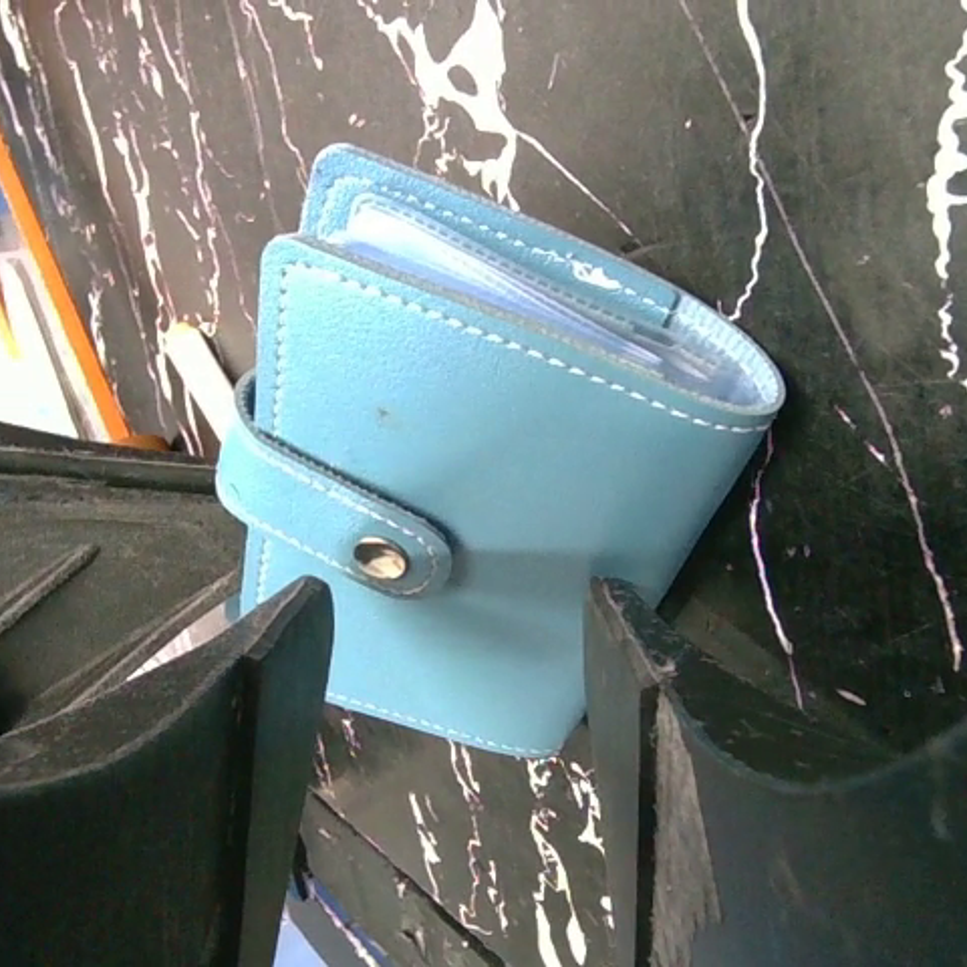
how far in front of the tool tip is the card holder at (504, 403), along the approach 0.008 meters
